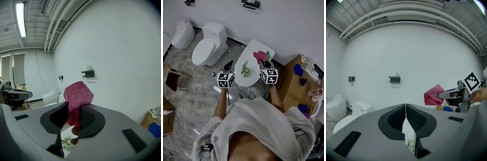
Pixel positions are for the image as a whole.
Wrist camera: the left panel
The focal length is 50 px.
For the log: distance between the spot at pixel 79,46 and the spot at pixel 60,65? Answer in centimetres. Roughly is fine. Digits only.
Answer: 91
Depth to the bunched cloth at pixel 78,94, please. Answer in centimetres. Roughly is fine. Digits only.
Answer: 9
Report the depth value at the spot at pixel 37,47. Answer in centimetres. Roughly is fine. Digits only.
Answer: 129
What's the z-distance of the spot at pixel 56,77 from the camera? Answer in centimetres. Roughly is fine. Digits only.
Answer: 181
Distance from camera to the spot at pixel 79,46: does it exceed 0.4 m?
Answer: yes
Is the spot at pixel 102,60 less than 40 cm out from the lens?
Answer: no
